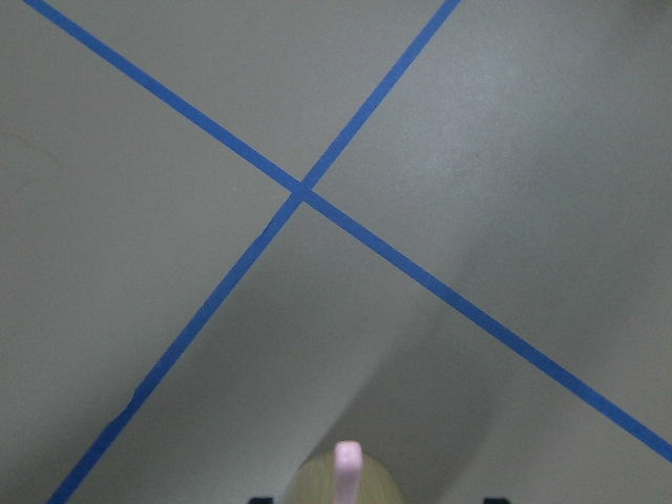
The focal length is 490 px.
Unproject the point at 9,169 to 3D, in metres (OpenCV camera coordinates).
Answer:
(-0.245, -0.061, 0.363)

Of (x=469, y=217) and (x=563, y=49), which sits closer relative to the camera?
(x=469, y=217)

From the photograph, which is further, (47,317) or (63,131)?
(63,131)

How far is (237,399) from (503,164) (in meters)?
0.258

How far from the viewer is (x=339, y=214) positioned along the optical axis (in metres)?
0.357

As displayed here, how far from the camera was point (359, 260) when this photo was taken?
0.351 m

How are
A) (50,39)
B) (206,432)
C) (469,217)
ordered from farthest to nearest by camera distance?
(50,39)
(469,217)
(206,432)

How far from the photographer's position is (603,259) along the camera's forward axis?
352 mm

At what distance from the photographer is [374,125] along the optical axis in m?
0.372

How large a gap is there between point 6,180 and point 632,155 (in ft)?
1.548

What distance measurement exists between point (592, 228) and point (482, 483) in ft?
0.647

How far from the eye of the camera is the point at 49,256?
1.147 ft

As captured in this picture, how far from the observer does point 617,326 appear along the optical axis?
34.3cm

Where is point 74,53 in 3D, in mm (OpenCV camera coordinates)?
(-208, -156, 382)

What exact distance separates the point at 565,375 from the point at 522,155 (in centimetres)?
16.2

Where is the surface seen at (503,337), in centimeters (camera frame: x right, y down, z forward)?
(11.7, 6.1, 34.1)

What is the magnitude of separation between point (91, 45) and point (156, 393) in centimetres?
27.5

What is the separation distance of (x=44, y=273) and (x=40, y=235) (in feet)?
0.094

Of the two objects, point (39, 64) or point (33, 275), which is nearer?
point (33, 275)

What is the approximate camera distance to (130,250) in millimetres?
351

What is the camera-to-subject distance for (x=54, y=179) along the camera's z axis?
361 mm

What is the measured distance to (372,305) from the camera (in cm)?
34.4

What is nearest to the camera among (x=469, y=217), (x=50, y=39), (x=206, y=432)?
(x=206, y=432)
